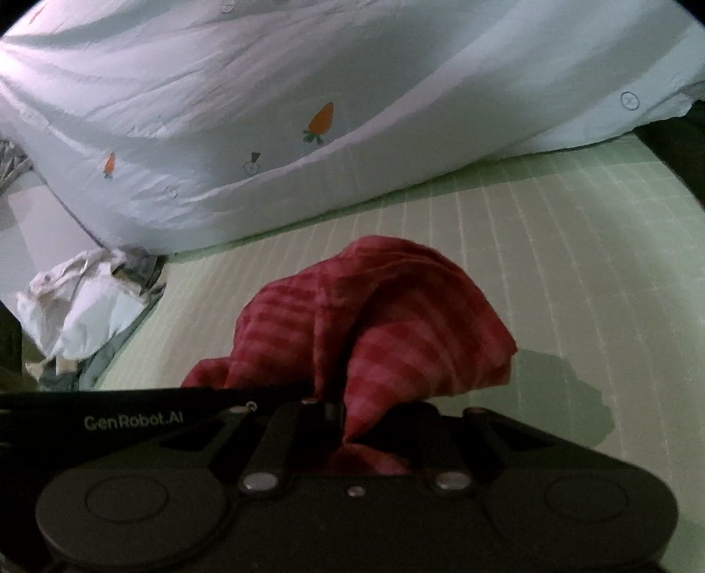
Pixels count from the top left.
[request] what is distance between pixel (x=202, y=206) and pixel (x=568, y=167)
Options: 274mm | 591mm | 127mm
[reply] 591mm
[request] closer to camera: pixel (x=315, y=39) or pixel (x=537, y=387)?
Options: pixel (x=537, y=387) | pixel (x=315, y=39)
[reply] pixel (x=537, y=387)
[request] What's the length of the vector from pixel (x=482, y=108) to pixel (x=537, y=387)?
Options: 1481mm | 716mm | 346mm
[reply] 346mm
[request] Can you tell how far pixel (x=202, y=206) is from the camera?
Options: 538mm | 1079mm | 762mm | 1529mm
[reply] 538mm
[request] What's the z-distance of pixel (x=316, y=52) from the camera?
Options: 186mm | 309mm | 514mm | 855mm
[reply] 309mm
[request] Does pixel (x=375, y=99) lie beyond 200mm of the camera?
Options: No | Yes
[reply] Yes
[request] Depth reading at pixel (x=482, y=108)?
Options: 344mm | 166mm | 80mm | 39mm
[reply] 344mm
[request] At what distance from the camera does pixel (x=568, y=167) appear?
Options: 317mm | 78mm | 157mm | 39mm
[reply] 317mm
